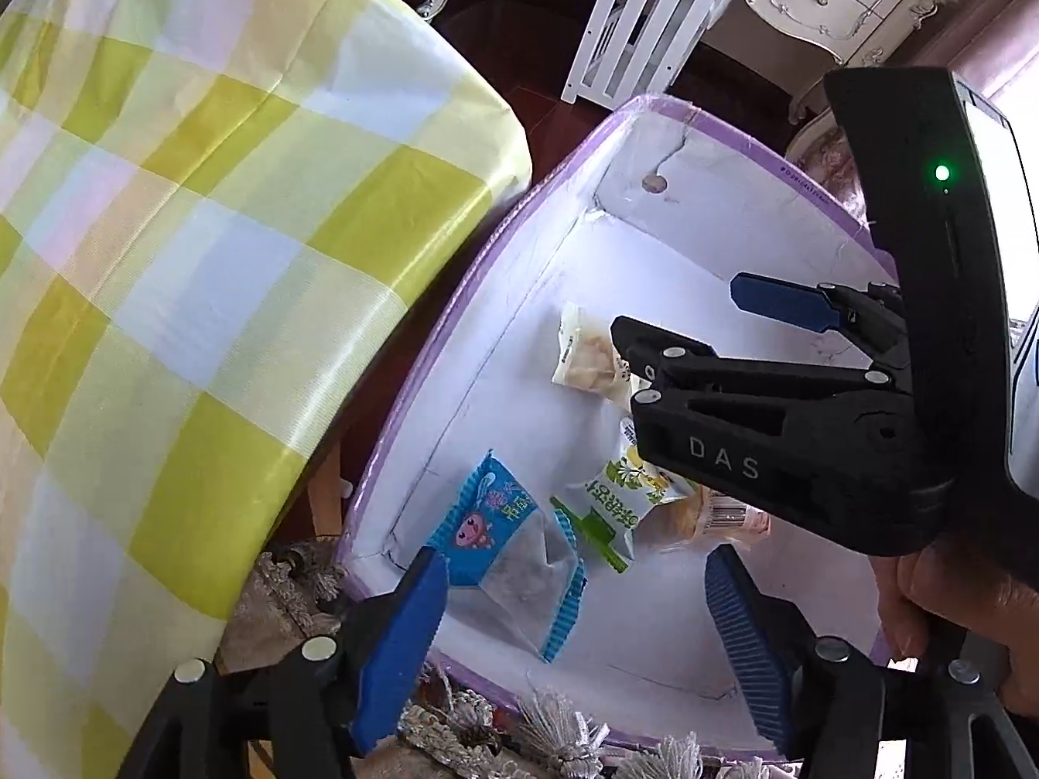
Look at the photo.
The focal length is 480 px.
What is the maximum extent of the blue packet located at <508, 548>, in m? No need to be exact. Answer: 0.08 metres
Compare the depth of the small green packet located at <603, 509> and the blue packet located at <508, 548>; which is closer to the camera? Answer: the blue packet
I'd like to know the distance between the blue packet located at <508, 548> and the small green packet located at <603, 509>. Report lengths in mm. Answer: 60 millimetres
